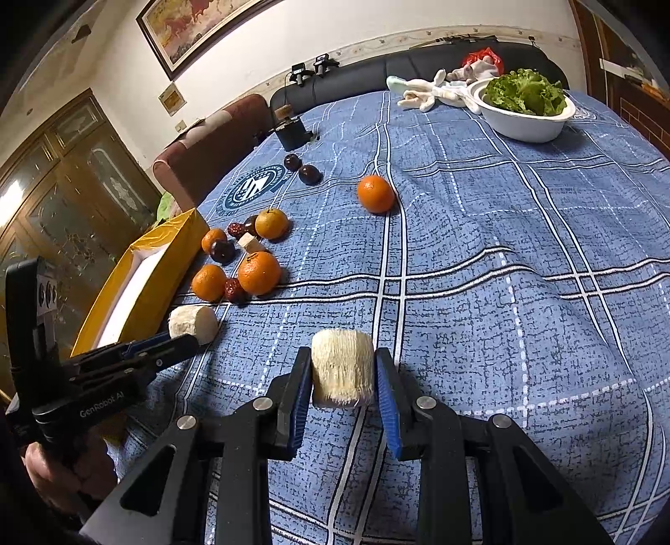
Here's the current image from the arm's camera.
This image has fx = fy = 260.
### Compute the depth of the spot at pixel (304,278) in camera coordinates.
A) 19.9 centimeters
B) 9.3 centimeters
A) 19.9 centimeters

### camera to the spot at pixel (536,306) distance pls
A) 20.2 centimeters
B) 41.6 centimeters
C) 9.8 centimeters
C) 9.8 centimeters

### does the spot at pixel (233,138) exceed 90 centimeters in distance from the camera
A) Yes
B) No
A) Yes

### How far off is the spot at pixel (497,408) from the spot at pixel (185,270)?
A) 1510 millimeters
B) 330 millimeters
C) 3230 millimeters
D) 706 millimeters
B) 330 millimeters

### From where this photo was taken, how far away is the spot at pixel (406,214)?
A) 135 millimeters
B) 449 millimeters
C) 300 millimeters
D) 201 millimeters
D) 201 millimeters

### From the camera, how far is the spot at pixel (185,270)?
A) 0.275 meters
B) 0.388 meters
A) 0.275 meters

